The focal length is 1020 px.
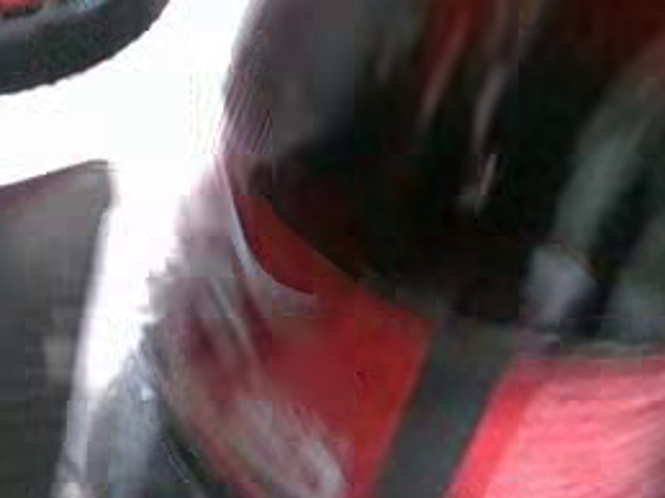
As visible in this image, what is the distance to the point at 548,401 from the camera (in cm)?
7.4

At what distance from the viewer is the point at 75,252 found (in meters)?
0.095

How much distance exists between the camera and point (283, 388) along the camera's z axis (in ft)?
0.255

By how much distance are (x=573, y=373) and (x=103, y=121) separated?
0.100 metres

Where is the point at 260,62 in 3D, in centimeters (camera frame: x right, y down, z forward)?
(-0.5, -1.3, 7.2)

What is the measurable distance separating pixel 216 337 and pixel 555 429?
0.026 metres

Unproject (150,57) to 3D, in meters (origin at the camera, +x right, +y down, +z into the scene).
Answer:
(-0.029, -0.031, 0.162)

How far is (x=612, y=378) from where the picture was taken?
76mm

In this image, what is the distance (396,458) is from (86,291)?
3.7 cm

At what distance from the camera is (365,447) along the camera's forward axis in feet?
0.254

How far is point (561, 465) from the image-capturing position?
80mm

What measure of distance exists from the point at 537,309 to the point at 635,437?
0.065 ft

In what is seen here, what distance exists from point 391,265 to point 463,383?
0.011 m

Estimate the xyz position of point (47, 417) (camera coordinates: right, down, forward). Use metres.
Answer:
(-0.024, 0.014, 0.088)

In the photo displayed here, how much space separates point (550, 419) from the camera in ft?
0.248

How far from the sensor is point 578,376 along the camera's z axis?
74mm

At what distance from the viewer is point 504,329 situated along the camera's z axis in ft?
0.226
